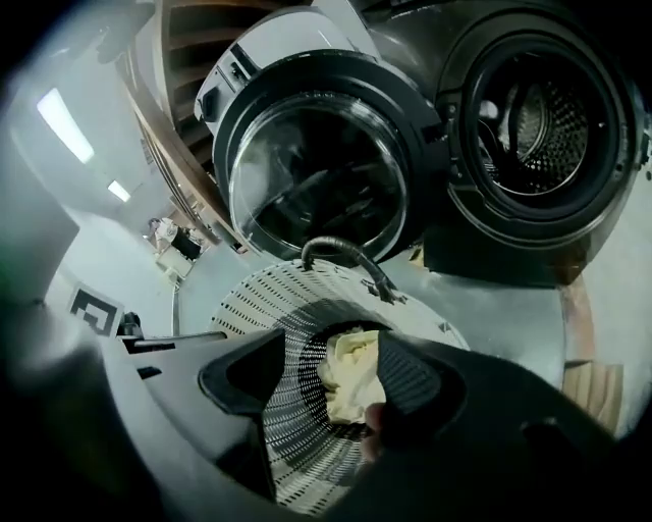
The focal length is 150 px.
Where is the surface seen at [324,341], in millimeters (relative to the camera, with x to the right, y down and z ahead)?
(-23, 254, 446)

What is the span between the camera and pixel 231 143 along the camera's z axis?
0.656ft

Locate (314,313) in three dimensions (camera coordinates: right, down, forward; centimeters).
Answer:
(-4.5, 13.9, 38.3)

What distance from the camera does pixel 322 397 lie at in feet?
1.139

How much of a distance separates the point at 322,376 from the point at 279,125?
538 mm

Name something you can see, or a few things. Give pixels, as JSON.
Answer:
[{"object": "washing machine", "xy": [536, 122]}]

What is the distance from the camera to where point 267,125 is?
0.515 feet

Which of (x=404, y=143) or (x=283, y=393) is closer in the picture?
(x=404, y=143)

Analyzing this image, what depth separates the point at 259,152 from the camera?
177 mm

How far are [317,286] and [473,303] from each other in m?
0.486

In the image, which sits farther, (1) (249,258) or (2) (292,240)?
(1) (249,258)

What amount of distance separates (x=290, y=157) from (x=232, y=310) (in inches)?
13.18

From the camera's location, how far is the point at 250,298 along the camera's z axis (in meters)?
0.324

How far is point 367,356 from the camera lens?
0.325 metres

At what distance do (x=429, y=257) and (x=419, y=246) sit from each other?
0.139 m

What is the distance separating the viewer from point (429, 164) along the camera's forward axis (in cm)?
21.1

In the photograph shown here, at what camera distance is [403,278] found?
1.841 feet

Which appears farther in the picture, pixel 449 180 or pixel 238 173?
pixel 449 180
